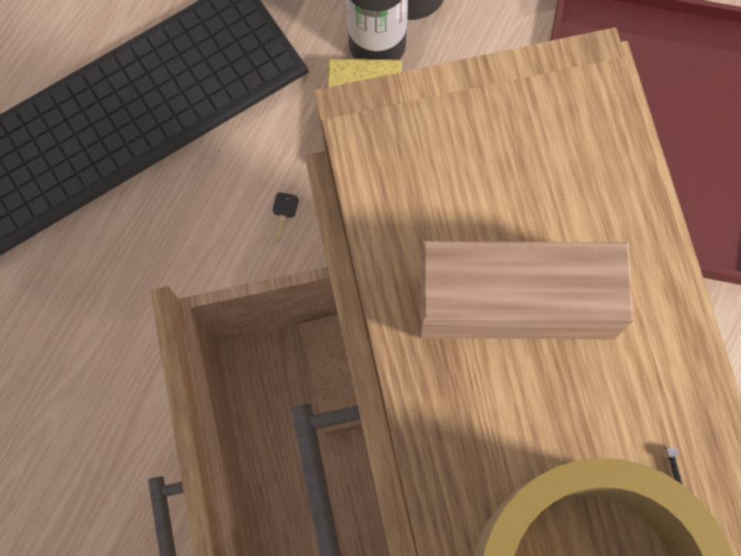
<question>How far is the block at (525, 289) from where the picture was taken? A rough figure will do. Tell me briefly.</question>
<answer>Around 431 mm.</answer>
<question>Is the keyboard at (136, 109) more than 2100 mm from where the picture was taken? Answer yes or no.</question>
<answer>No</answer>
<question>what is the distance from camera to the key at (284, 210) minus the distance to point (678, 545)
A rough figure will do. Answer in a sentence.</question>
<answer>The key at (284, 210) sits 602 mm further back.</answer>
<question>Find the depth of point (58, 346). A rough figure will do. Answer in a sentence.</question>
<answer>It's about 990 mm away.</answer>
